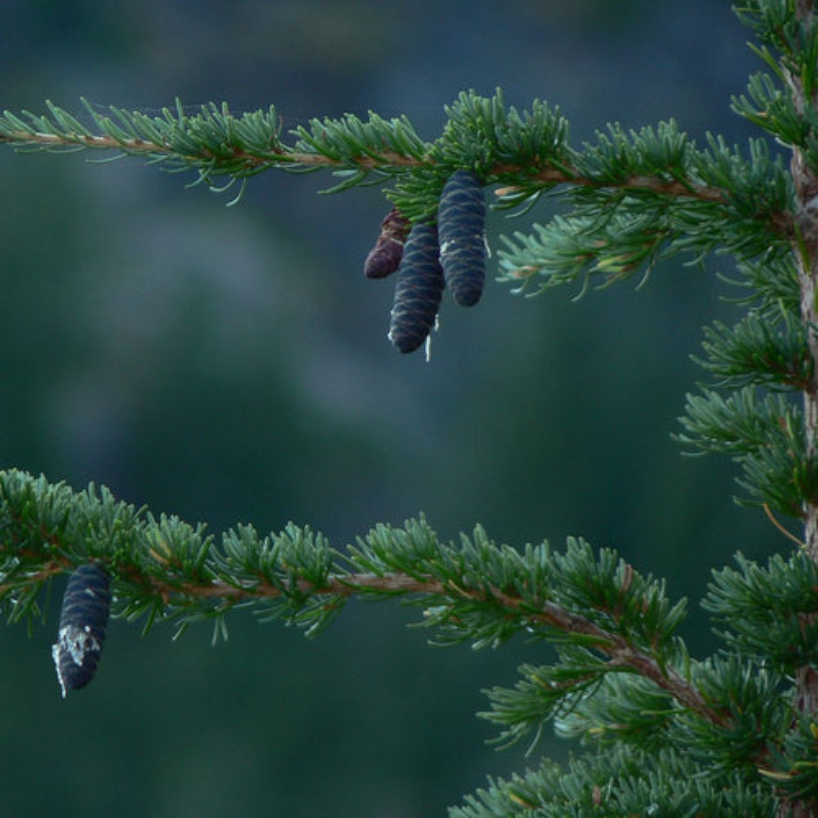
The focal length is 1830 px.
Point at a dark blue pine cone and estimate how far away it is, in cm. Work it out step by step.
Position in the image: (463, 236)
Edge pixels: (460, 170), (465, 305)
Apparent size = sqrt((465 - 460)**2 + (305 - 170)**2) = 135 px
Real size ~ 5.2 cm
Depth = focal length * real size / apparent size = 1830 * 5.2 / 135 = 70.5 cm
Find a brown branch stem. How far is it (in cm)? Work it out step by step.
Position in the image: (498, 597)
Edge pixels: (149, 578), (723, 720)
Apparent size = sqrt((723 - 149)**2 + (720 - 578)**2) = 591 px
Real size ~ 25.1 cm
Depth = focal length * real size / apparent size = 1830 * 25.1 / 591 = 77.7 cm
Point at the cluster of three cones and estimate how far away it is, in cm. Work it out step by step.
Position in the image: (434, 259)
Edge pixels: (393, 342), (475, 175)
Apparent size = sqrt((475 - 393)**2 + (342 - 175)**2) = 186 px
Real size ~ 7.4 cm
Depth = focal length * real size / apparent size = 1830 * 7.4 / 186 = 72.8 cm
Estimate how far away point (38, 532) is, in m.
0.742
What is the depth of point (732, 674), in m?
0.767
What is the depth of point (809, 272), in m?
0.801
